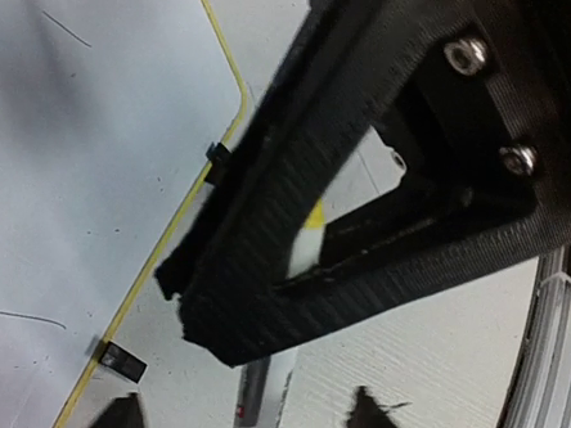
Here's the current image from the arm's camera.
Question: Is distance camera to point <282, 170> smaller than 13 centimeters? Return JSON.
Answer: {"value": true}

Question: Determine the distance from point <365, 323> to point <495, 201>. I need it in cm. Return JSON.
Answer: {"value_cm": 24.3}

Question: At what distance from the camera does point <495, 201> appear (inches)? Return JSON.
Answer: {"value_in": 3.0}

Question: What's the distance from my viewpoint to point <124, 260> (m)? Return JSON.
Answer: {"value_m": 0.243}

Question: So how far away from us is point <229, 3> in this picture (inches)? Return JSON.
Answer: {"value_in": 18.7}

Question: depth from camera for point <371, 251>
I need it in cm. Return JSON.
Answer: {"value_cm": 8.1}

